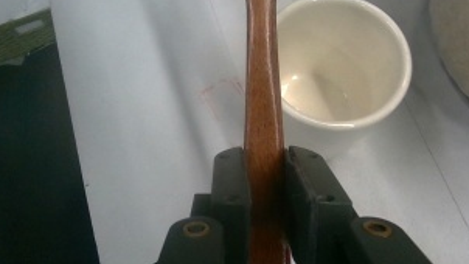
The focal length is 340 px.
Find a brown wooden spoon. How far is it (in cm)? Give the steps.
Location: (264, 109)
Opposite edges: (243, 152), (282, 152)
Apparent size = 282 - 243 = 39 px
Real size ~ 1.1 cm
Depth = focal length * real size / apparent size = 340 * 1.1 / 39 = 9.6 cm
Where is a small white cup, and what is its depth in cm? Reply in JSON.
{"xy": [340, 56], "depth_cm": 17.7}
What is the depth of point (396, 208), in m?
0.189
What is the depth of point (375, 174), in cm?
19.5
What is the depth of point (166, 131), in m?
0.207
